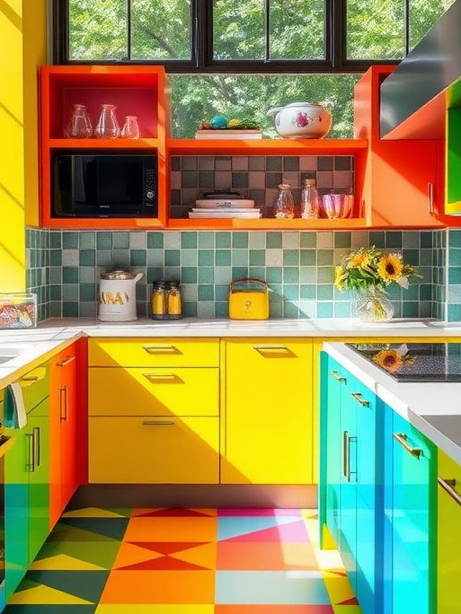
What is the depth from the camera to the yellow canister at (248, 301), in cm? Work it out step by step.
Edge pixels: (248, 277), (248, 320)
Actual size across the line of sight ≈ 21.6 cm
Size in the image = 320 - 277 = 43 px
Focal length ≈ 970 px
Depth = focal length * actual size / size in the image = 970 * 21.6 / 43 = 487.3 cm
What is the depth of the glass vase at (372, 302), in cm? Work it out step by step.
Edge pixels: (355, 304), (393, 304)
Actual size across the line of sight ≈ 18.9 cm
Size in the image = 393 - 355 = 38 px
Depth = focal length * actual size / size in the image = 970 * 18.9 / 38 = 482.4 cm
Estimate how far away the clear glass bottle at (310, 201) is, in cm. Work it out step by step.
Edge pixels: (310, 177), (310, 219)
Actual size across the line of sight ≈ 21.3 cm
Size in the image = 219 - 177 = 42 px
Depth = focal length * actual size / size in the image = 970 * 21.3 / 42 = 491.9 cm
